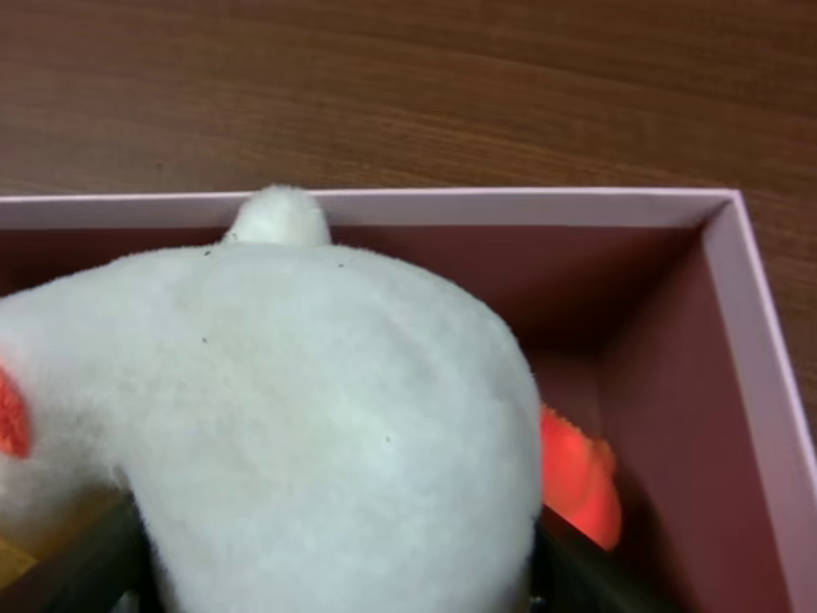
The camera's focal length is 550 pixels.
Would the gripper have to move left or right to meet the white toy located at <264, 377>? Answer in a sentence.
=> The white toy located at <264, 377> lies to the gripper's left.
